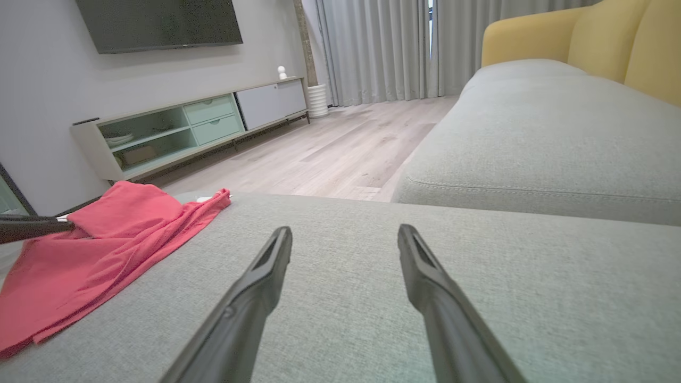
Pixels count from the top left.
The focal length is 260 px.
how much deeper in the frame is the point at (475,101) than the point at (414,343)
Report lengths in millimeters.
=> 666 mm
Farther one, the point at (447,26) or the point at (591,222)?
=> The point at (447,26)
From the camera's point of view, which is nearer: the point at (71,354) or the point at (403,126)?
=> The point at (71,354)
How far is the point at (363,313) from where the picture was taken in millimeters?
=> 170 mm
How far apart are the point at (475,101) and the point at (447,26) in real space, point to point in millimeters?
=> 2743 mm
